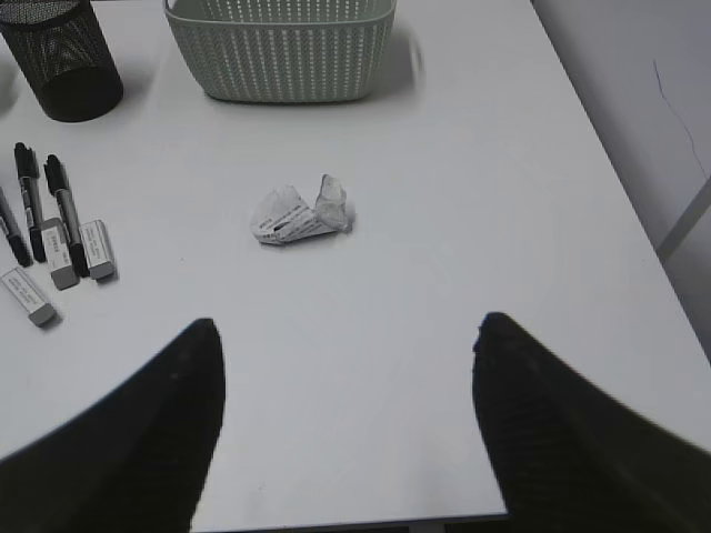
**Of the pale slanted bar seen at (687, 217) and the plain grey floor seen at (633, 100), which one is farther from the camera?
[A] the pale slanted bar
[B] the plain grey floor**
[B] the plain grey floor

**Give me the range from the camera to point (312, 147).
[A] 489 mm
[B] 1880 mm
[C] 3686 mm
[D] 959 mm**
[A] 489 mm

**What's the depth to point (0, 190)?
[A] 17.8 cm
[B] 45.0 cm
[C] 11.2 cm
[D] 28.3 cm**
[B] 45.0 cm

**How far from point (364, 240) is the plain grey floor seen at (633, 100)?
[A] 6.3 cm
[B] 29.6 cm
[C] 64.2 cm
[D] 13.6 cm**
[B] 29.6 cm

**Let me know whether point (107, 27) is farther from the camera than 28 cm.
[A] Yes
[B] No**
[A] Yes

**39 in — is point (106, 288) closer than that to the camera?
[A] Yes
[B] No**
[A] Yes

